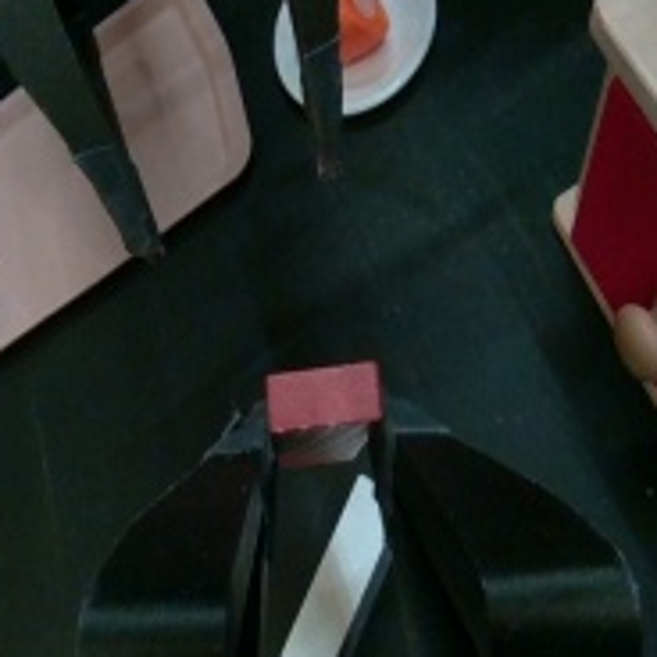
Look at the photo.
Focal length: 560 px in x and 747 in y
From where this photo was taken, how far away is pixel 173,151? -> 37.1 cm
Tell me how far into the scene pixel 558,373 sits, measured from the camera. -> 28.0 cm
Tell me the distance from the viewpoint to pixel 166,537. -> 8.4 cm
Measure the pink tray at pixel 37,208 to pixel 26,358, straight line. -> 8.3 cm
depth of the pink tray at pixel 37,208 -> 38.3 cm
